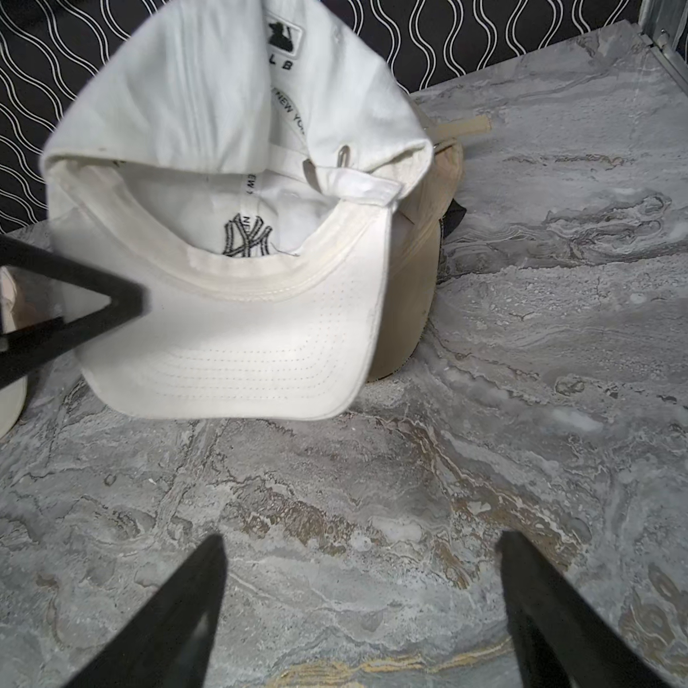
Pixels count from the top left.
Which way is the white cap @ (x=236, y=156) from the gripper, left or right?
left
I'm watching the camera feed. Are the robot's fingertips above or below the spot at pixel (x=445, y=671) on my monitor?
above
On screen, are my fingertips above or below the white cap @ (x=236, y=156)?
below
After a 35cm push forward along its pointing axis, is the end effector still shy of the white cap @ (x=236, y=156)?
no
